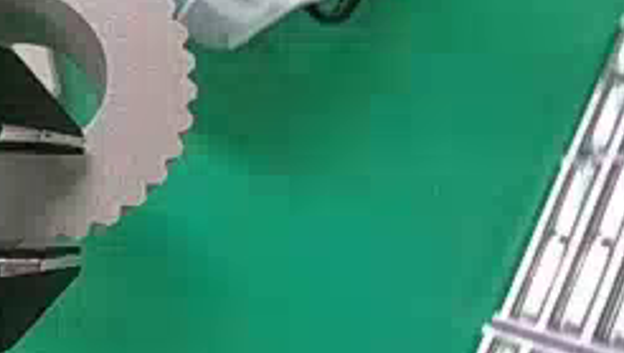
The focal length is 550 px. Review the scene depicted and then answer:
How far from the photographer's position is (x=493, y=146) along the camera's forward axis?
1.606 ft

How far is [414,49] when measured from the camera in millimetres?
457

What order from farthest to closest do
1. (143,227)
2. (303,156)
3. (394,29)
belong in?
(394,29), (303,156), (143,227)

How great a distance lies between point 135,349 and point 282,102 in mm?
203

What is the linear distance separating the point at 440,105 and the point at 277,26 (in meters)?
0.154

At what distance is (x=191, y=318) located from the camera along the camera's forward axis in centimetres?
37.9

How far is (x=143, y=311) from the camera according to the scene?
0.366m

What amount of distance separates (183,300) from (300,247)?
0.094 meters

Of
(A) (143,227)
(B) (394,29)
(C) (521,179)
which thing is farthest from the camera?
(C) (521,179)

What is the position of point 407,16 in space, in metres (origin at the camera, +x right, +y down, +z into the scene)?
(0.078, -0.130, 0.456)

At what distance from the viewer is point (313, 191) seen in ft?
1.372

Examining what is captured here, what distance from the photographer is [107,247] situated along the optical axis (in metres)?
0.358

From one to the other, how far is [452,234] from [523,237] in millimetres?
80

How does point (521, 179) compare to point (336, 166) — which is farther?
point (521, 179)

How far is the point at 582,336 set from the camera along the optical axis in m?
0.401

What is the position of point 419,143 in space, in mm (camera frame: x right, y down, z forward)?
(89, -27, 458)

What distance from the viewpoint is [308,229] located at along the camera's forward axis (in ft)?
1.367

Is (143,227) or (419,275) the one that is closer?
(143,227)

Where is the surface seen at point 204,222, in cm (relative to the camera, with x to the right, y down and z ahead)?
(-7.6, 3.3, 38.4)

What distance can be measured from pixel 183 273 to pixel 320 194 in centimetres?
11.8

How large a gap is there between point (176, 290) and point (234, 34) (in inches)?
6.97

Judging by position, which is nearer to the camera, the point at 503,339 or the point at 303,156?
the point at 303,156

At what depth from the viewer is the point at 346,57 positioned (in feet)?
1.415
